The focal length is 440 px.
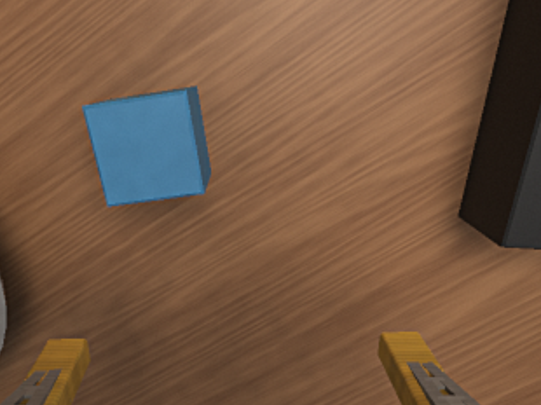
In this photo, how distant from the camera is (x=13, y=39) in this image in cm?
15.1

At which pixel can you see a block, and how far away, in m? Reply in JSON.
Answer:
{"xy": [149, 145], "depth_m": 0.132}

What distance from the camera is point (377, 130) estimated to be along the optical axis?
0.167 m

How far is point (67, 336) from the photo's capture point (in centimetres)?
18.5

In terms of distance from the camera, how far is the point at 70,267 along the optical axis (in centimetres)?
17.6

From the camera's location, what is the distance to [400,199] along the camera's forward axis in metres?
0.175

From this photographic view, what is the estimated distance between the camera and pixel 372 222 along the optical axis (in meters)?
0.177

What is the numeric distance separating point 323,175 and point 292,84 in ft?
0.116

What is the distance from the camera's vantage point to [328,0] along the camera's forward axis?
0.154 m

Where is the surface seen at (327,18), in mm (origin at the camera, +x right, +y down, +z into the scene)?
(18, -62, 155)

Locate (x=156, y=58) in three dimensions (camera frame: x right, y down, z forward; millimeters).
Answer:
(-40, -50, 155)

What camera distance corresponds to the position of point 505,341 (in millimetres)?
196
